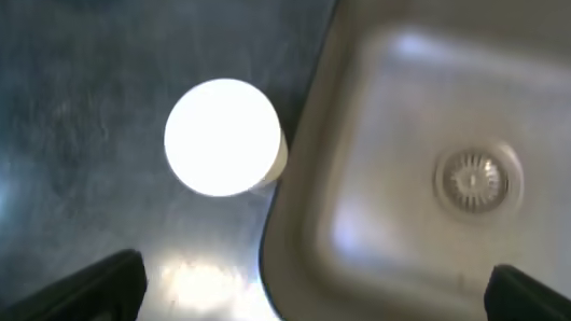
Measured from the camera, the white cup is 0.217 m away.
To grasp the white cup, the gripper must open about 0.072 m.
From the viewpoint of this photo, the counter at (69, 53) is 0.337 m away.
